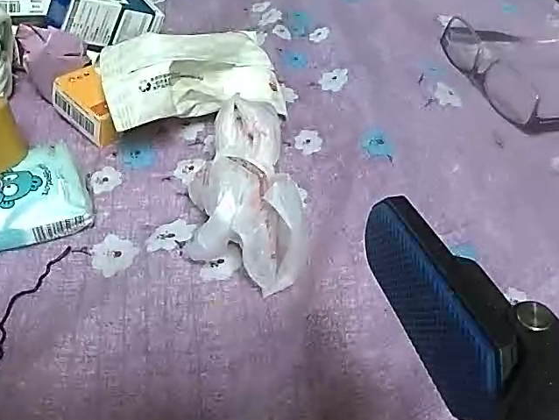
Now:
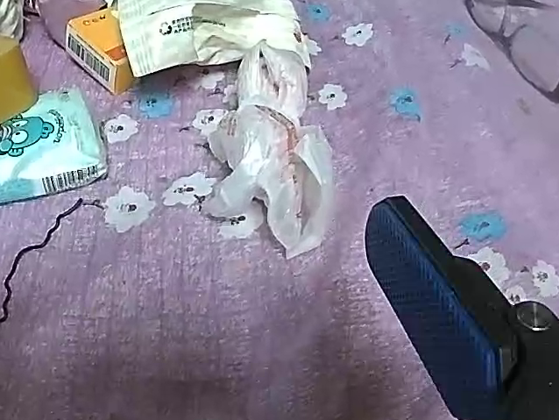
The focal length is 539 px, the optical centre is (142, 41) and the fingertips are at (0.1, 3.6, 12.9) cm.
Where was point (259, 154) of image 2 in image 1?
[232, 202]
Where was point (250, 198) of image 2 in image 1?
[225, 242]
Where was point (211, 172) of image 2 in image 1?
[191, 219]
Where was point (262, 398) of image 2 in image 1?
out of view
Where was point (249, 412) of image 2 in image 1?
out of view
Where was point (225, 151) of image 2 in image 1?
[202, 199]
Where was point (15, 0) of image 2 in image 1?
[4, 58]
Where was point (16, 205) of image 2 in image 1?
[9, 253]
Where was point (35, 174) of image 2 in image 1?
[26, 225]
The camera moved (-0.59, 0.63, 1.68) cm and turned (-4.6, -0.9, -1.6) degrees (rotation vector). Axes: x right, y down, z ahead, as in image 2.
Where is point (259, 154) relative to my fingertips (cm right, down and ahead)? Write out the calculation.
Match in image 1: (232, 202)
Lens distortion: small
Without the rotation = (232, 202) rotated by (4.6, 0.9, 1.6) degrees = (235, 159)
Disparity in x = 235 - 259 = -24 px
Pixels from centre = 235 - 142 = 93 px
Depth = (focal length × move right - pixels from centre × move ahead) / disparity = (539 × (-0.59) - 93 × 1.68) / (-24) = (-318.01 - 156.24) / (-24) = -474.25 / (-24) = 19.8 cm
Right of the camera ≈ 4.4 cm
Down from the camera ≈ 4.3 cm
Offset = (right, down, depth) - fingertips = (4.4, 4.3, 19.8) - (0.1, 3.6, 12.9) = (4.3, 0.7, 6.9) cm
Between the fingers? no
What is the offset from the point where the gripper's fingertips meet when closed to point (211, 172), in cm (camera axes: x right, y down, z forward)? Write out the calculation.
Match in image 1: (191, 219)
Lens distortion: small
Without the rotation = (191, 219) rotated by (4.6, 0.9, 1.6) degrees = (194, 174)
Disparity in x = 194 - 211 = -17 px
Pixels from centre = 194 - 142 = 52 px
Depth = (focal length × move right - pixels from centre × move ahead) / disparity = (539 × (-0.59) - 52 × 1.68) / (-17) = (-318.01 - 87.36) / (-17) = -405.37 / (-17) = 23.8 cm
Right of the camera = (x - centre x) × depth / focal length = (211 - 142) × 23.8 / 539 = 3.0 cm
Down from the camera = (y - centre y) × depth / focal length = (172 - 41) × 23.8 / 539 = 5.8 cm
Offset = (right, down, depth) - fingertips = (3.0, 5.8, 23.8) - (0.1, 3.6, 12.9) = (2.9, 2.2, 10.9) cm
Between the fingers? no
